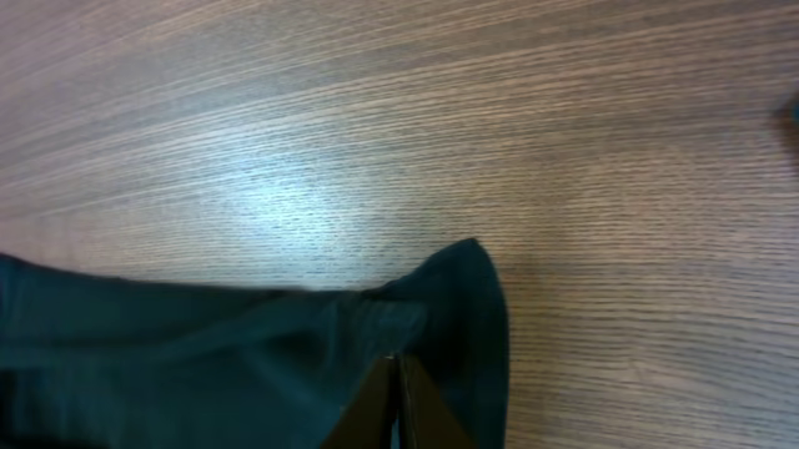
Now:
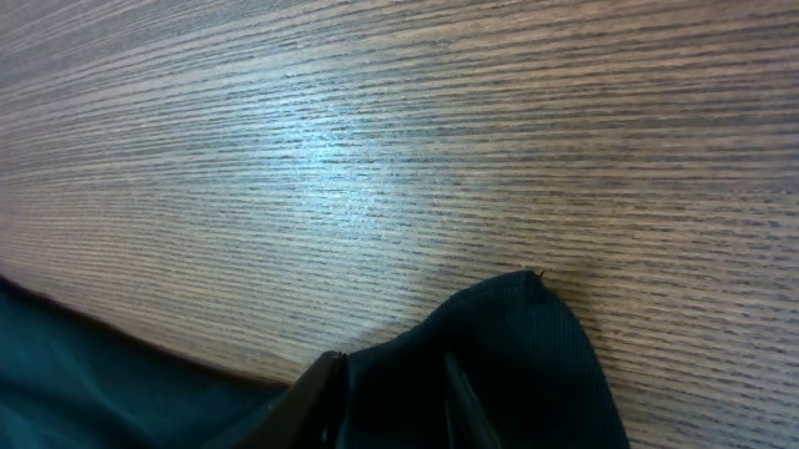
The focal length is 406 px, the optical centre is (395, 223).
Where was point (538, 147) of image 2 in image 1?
[437, 152]
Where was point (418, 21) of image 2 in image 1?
[377, 96]
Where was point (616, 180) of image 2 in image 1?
[470, 163]
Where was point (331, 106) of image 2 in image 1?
[333, 139]
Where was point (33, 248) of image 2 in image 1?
[110, 252]
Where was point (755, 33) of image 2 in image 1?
[513, 100]
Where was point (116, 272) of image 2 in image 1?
[185, 256]
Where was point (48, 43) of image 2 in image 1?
[133, 110]
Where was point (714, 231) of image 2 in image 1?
[510, 181]
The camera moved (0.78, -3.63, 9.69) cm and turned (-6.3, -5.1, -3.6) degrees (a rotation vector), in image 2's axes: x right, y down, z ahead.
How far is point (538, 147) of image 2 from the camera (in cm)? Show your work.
In image 1: (437, 152)
Lens distortion: small
Corrected for the turn = (437, 152) rotated by (6.3, 5.1, 3.6) degrees = (482, 108)
Disparity in x = 482 - 538 = -56 px
Pixels from centre = 482 - 395 = 87 px
Depth = (focal length * move right - pixels from centre * move ahead) / disparity = (406 * 0.78 - 87 * 9.69) / (-56) = (316.68 - 843.03) / (-56) = -526.35 / (-56) = 9.4 cm
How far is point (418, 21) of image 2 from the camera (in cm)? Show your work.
In image 1: (377, 96)
Lens distortion: small
Corrected for the turn = (377, 96) rotated by (6.3, 5.1, 3.6) degrees = (423, 45)
Disparity in y = 45 - 21 = 24 px
Pixels from centre = 45 - 223 = -178 px
Depth = (focal length * move down - pixels from centre * move ahead) / disparity = (406 * (-3.63) - (-178) * 9.69) / 24 = (-1473.78 - (-1724.82)) / 24 = 251.04 / 24 = 10.5 cm
